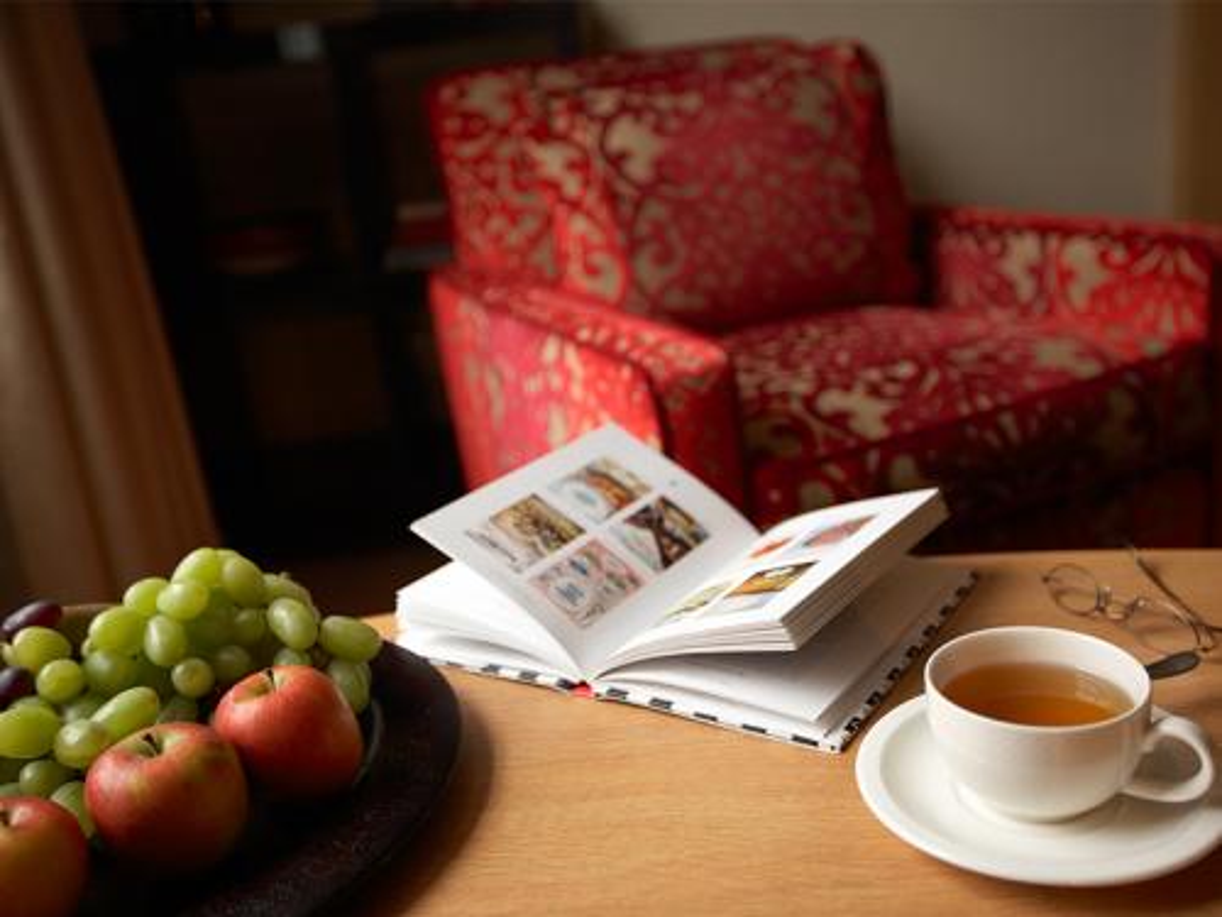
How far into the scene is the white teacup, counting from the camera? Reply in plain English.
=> In this image, the depth of the white teacup is roughly 85.8 cm.
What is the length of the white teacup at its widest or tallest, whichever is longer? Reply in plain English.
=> The estimated length of the white teacup is 13.8 cm.
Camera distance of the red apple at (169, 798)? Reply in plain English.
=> In camera coordinates, the red apple at (169, 798) has a depth of 87.8 cm.
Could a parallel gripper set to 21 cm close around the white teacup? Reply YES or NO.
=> YES
